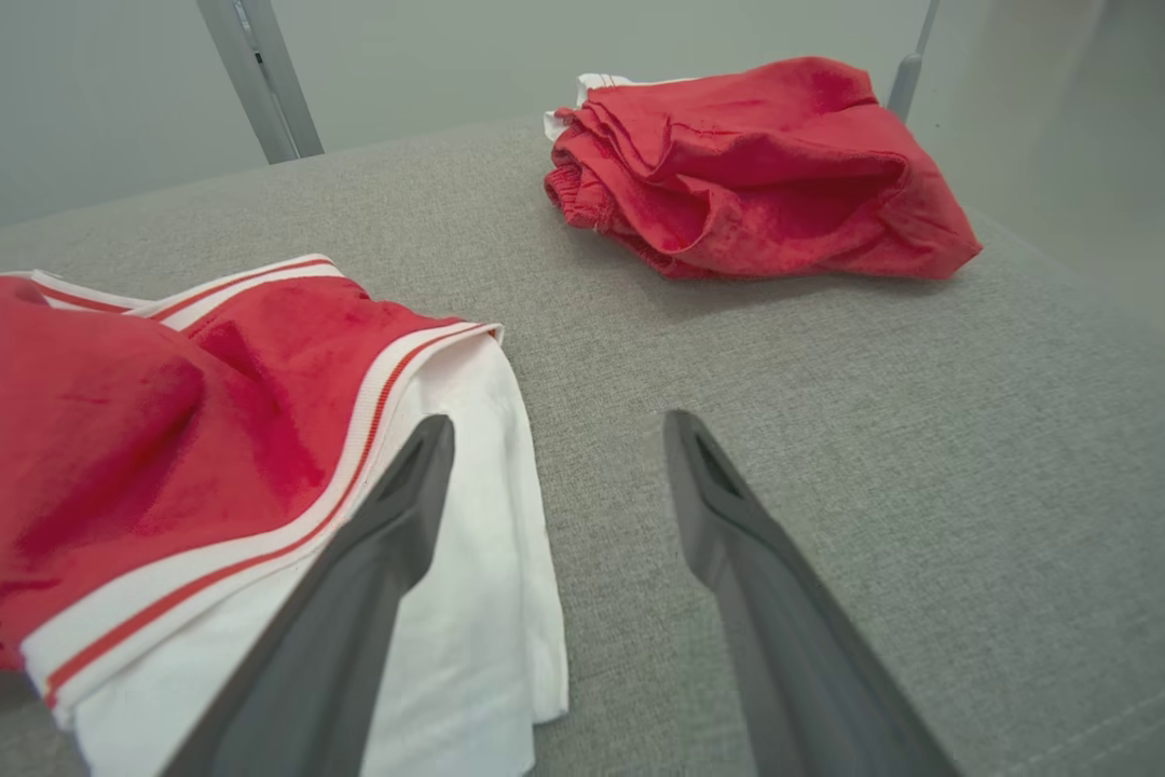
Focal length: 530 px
Input: How wide must the gripper open to fit around the red garment @ (752, 174), in inches? No need to be exact. Spell it out.
Output: Six inches
